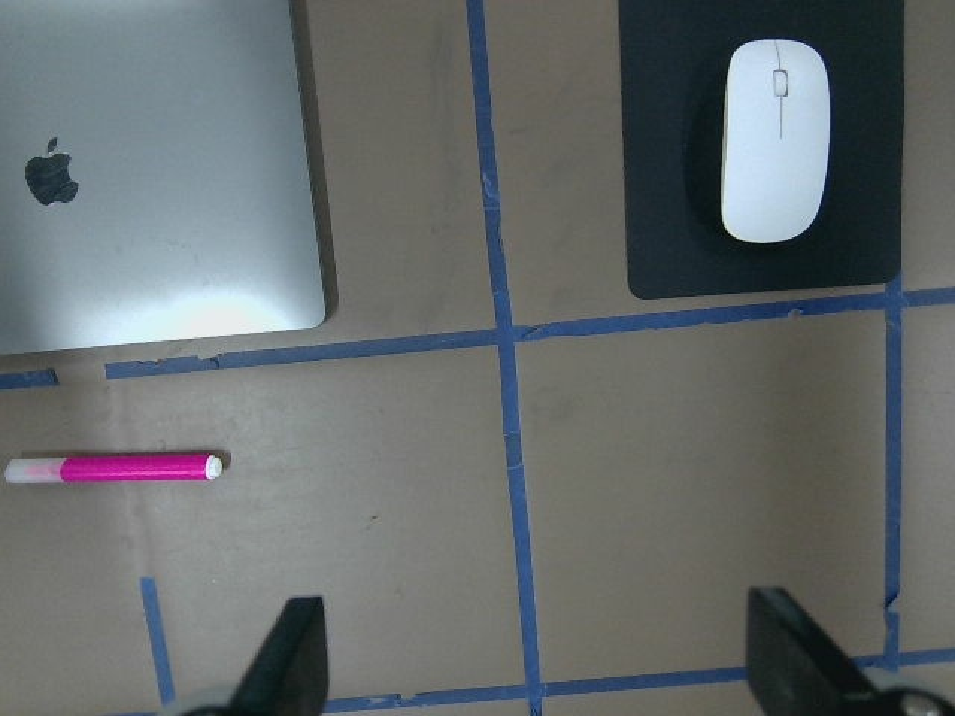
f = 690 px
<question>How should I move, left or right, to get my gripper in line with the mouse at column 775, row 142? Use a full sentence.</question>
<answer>With the gripper as reference, the mouse at column 775, row 142 sits to the right.</answer>
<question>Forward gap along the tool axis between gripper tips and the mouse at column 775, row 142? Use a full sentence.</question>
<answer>The mouse at column 775, row 142 lies ahead of the gripper tips, along the gripper axis, by 24.4 centimeters.</answer>
